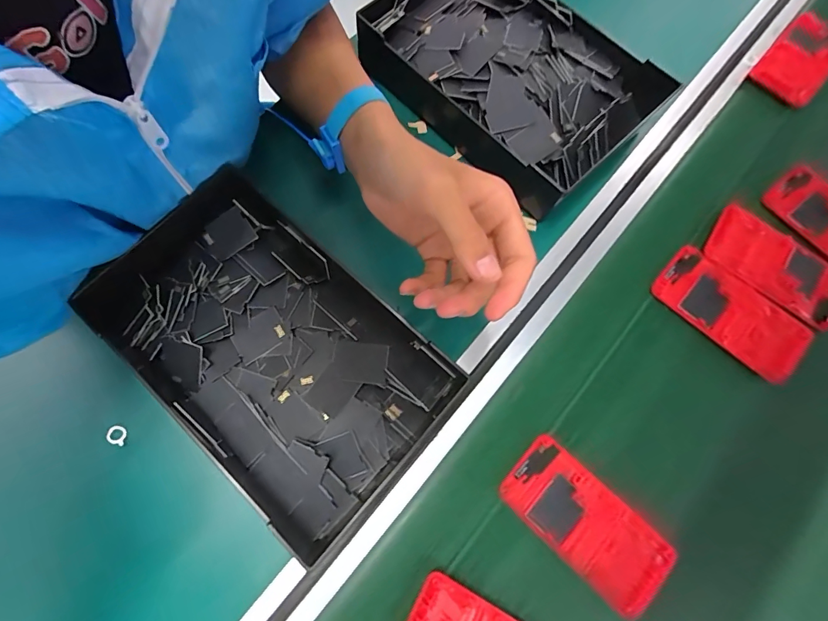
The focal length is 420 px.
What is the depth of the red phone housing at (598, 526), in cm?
31.1
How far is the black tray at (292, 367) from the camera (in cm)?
33.0
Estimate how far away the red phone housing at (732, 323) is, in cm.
35.7
